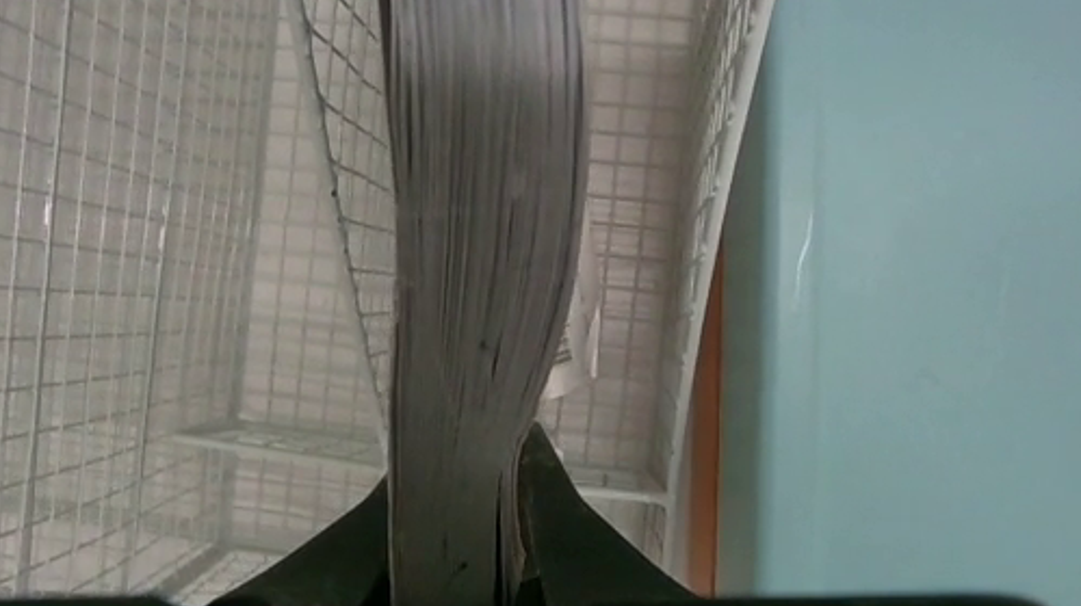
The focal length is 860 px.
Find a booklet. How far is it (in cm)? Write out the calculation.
Position in the image: (469, 193)
Opposite edges: (395, 321), (566, 315)
Size in the image = √((566 - 395)² + (321 - 315)²) = 171 px
Real size ≈ 1.4 cm
Distance = focal length × real size / size in the image = 860 × 1.4 / 171 = 7.0 cm
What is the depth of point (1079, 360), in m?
0.20
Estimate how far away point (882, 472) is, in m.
0.21
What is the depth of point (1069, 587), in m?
0.21
